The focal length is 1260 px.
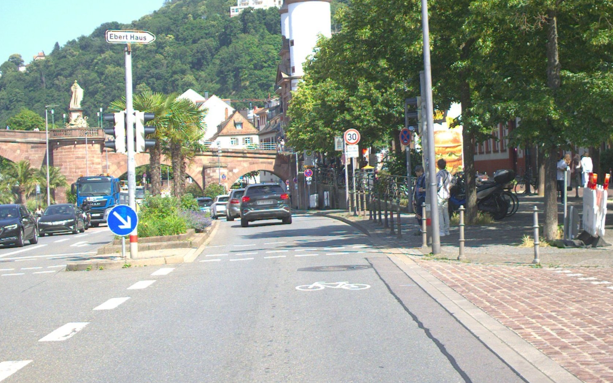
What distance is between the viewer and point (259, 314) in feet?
45.8

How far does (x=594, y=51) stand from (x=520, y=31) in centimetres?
146

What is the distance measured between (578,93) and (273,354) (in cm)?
1457

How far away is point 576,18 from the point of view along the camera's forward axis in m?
25.0

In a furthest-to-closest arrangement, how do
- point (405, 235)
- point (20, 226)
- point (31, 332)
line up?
point (20, 226) → point (405, 235) → point (31, 332)

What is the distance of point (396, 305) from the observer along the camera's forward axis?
14601mm

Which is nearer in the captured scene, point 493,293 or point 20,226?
point 493,293

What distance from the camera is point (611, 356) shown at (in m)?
9.91

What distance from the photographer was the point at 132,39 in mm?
26223

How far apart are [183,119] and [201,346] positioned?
24626mm

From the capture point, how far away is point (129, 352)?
11088 millimetres

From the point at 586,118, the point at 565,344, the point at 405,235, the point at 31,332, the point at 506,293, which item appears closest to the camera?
the point at 565,344

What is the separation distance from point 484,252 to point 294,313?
9981 mm

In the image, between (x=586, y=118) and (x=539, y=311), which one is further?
(x=586, y=118)

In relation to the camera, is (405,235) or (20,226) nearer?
(405,235)

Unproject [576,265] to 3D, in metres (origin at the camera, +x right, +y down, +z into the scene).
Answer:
(4.16, 1.13, 19.44)

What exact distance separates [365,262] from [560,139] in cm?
475

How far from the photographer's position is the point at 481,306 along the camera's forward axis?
14.1m

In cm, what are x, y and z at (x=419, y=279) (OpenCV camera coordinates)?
(161, 125, 1800)

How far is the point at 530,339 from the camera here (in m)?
11.0

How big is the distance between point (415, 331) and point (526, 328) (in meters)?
1.04

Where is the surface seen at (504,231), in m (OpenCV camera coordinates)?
(4.58, 0.93, 29.15)

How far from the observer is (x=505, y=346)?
10744 millimetres
